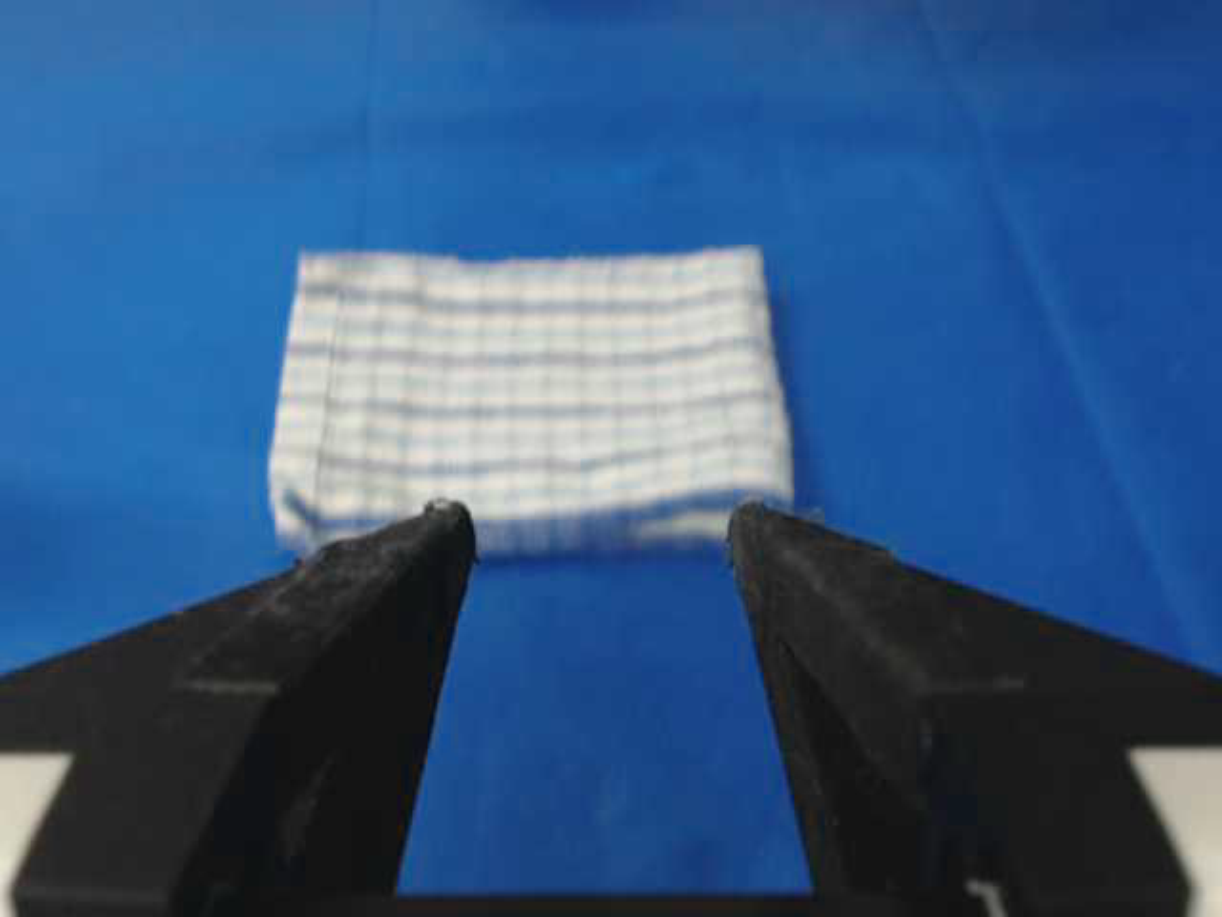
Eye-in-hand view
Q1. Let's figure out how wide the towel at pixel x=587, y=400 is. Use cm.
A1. Probably around 18.1 centimeters.

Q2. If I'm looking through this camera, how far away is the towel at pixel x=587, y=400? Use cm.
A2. About 45.7 centimeters from the camera.

